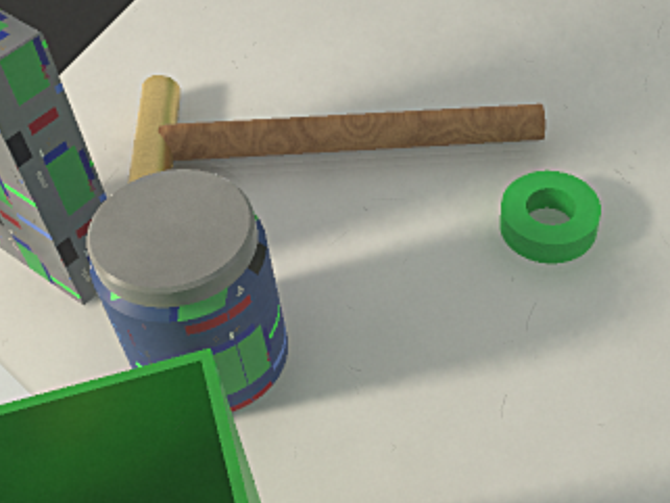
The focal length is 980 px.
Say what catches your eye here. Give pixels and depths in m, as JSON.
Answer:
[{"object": "jar", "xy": [190, 278], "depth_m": 0.472}, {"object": "hammer", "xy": [314, 134], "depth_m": 0.667}]

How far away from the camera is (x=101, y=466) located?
408 millimetres

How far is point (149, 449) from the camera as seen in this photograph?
409 millimetres

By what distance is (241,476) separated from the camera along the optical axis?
340 millimetres

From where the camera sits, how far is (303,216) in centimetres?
65.0

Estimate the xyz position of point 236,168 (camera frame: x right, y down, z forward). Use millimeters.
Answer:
(-65, -56, 683)

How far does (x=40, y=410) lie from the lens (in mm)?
370

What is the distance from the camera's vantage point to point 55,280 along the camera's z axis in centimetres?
61.9

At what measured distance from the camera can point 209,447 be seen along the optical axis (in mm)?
420

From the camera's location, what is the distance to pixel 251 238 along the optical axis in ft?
1.601

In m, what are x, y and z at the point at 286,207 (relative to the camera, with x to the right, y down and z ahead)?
(-0.031, -0.028, 0.656)
